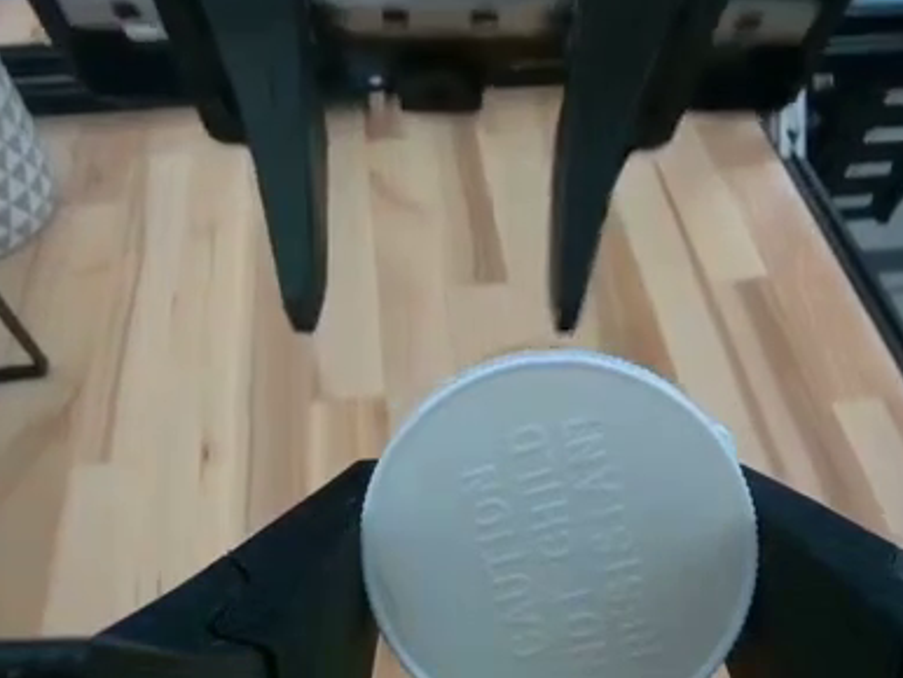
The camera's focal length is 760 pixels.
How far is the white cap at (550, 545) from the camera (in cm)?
8.5
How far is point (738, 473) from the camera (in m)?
0.083
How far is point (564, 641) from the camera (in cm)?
8.6
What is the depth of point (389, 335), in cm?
47.6
